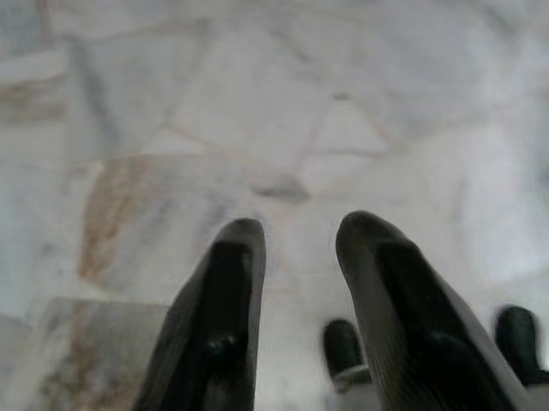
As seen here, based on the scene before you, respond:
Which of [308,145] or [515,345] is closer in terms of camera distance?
[515,345]

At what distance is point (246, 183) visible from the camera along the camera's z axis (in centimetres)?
77.3

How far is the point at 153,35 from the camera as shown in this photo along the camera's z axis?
87.1 cm

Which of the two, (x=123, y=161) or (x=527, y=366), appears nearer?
(x=527, y=366)

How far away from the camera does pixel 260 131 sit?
80.4 cm

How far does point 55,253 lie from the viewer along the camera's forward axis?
802 mm

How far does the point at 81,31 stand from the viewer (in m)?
0.898

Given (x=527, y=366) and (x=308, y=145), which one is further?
(x=308, y=145)

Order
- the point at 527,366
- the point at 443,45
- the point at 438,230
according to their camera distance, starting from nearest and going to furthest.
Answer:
1. the point at 527,366
2. the point at 438,230
3. the point at 443,45

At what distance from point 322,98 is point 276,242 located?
0.357 m

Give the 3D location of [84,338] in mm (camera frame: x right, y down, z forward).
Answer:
(-412, 274, 743)

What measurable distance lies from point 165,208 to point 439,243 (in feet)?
1.899

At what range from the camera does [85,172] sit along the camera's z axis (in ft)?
2.717

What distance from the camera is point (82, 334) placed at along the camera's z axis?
747mm

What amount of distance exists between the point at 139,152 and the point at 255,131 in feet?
0.911

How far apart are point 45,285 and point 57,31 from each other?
2.143ft

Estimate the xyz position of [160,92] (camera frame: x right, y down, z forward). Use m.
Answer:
(-0.284, -0.283, 0.842)

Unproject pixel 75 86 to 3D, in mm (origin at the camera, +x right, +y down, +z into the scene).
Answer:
(-507, -309, 870)

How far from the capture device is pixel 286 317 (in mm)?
678

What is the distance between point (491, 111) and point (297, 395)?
28.79 inches

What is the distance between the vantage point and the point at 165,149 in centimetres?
81.5

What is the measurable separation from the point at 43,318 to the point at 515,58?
1220mm

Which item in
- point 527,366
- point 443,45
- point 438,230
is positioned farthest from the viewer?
point 443,45
